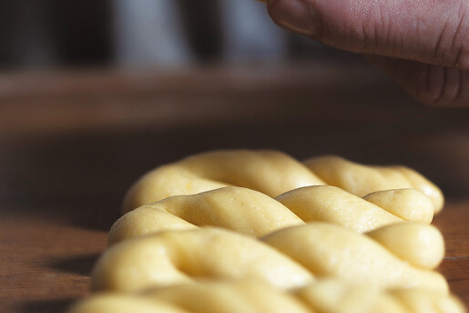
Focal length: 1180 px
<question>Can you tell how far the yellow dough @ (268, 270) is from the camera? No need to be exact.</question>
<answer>approx. 264 millimetres</answer>
